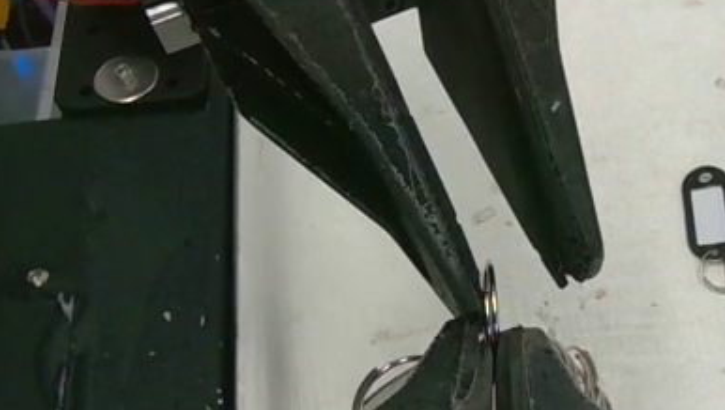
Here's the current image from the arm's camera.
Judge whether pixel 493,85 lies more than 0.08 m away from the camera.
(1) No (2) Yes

2

